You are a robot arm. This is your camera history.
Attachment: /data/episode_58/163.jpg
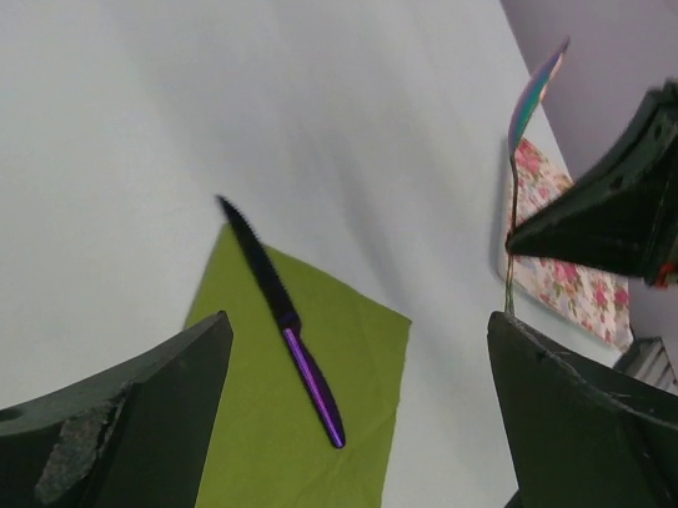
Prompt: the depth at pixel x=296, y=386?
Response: approx. 0.372 m

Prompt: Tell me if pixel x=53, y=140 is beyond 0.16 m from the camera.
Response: yes

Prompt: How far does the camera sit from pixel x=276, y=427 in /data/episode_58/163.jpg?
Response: approx. 0.354 m

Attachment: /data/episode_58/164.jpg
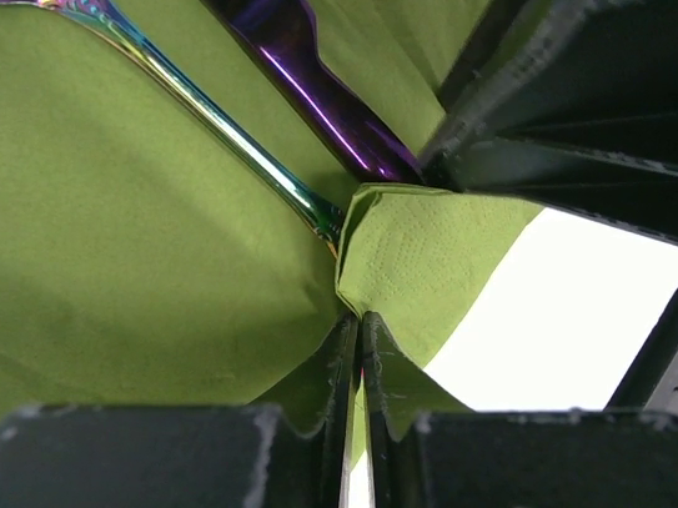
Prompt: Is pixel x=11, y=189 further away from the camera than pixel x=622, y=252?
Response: no

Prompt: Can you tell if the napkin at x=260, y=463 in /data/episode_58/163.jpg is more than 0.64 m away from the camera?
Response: no

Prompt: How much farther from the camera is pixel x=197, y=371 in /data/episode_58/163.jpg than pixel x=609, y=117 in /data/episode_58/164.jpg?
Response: 0.028 m

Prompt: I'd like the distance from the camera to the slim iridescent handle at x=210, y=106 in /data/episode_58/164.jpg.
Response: approx. 0.114 m

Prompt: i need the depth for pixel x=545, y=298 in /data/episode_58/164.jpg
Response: approx. 0.205 m

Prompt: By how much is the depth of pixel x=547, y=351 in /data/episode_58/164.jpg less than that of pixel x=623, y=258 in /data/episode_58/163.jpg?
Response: 0.070 m

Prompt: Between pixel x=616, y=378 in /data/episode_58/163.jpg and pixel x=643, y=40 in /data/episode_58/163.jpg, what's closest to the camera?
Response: pixel x=616, y=378 in /data/episode_58/163.jpg

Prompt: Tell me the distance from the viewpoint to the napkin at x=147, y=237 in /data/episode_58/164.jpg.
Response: approx. 0.113 m

